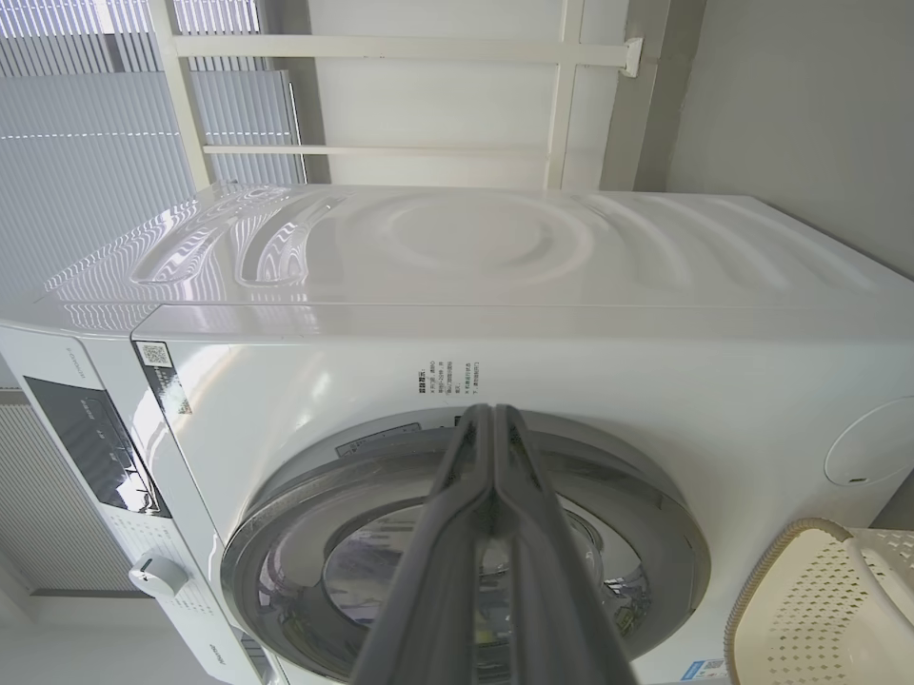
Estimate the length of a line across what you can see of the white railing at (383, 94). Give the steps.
Actual span ≈ 75.3 cm
Endpoints: (169, 94), (572, 94)
Span in the image = 572 − 169 = 403 px
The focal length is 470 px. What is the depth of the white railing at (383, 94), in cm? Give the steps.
Distance from the camera = focal length × actual span / span in the image = 470 × 75.3 / 403 = 87.8 cm
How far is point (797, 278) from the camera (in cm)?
39.8
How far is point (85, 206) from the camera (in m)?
1.062
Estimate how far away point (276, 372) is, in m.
0.329
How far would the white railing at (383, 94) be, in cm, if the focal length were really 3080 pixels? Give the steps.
Distance from the camera = focal length × actual span / span in the image = 3080 × 75.3 / 403 = 575.5 cm
